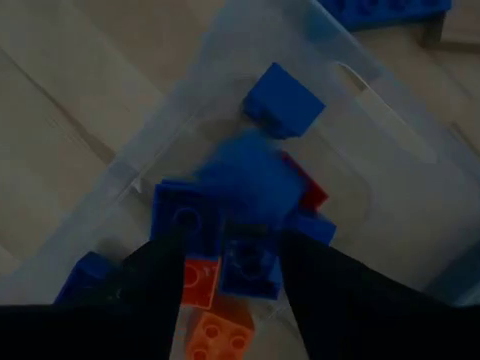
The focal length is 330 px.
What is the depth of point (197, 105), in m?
0.186
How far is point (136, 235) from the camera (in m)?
0.199
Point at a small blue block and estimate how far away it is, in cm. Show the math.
Location: (280, 105)
Edges: (256, 84), (307, 128)
Apparent size = √((307 − 256)² + (128 − 84)²) = 67 px
Actual size ≈ 3.2 cm
Distance = focal length × actual size ÷ apparent size = 330 × 3.2 ÷ 67 = 15.8 cm
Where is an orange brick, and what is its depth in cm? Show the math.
Location: (220, 329)
Edges: (189, 328), (253, 328)
Apparent size = 253 − 189 = 64 px
Actual size ≈ 3.6 cm
Distance = focal length × actual size ÷ apparent size = 330 × 3.6 ÷ 64 = 18.6 cm
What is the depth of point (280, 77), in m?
0.150
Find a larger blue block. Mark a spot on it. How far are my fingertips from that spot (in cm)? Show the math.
Where the fingertips would meet: pixel (236, 237), depth ≈ 10.9 cm
Larger blue block: pixel (360, 14), depth ≈ 16.1 cm
Forward = object depth − fingertip depth = 16.1 − 10.9 = 5.2 cm
Right of the fingertips ≈ 6.7 cm
Down from the fingertips ≈ -10.2 cm
Total distance = √(forward² + right² + down²) = √(5.2² + 6.7² + (-10.2)²) = 13.3 cm
